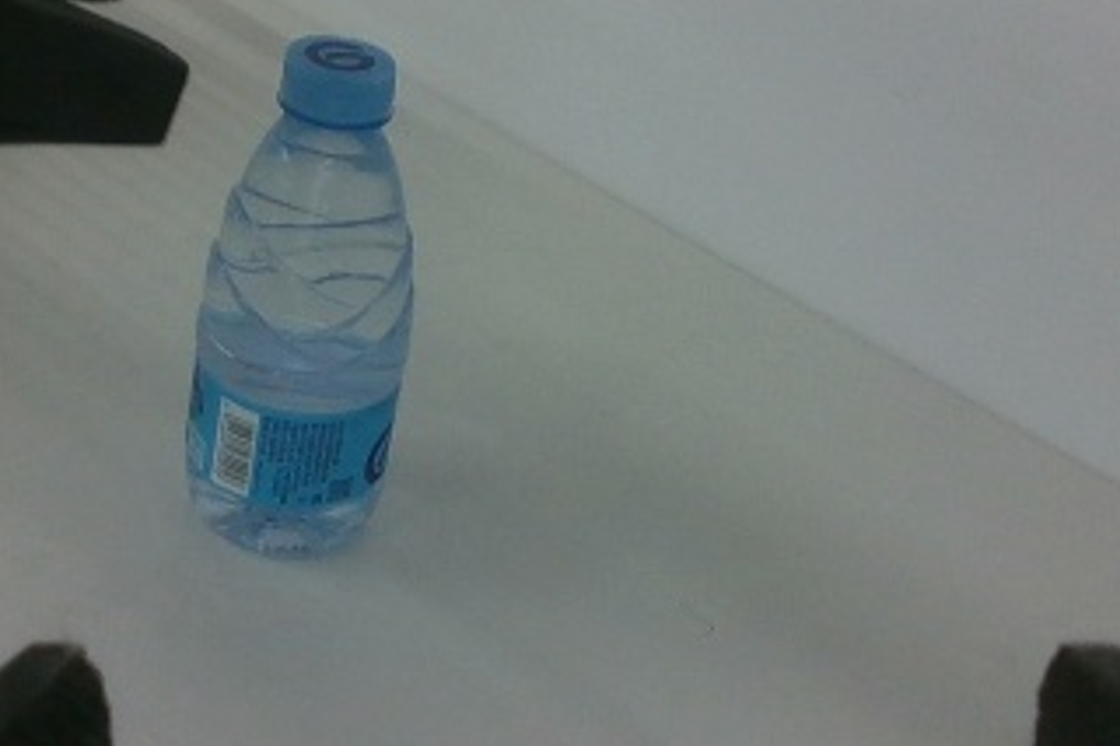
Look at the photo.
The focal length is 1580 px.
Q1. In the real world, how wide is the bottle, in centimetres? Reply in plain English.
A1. Measured across, the bottle comes to 6.0 cm.

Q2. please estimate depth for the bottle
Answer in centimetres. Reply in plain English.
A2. From where the picture was taken, the bottle is about 44.3 cm away.

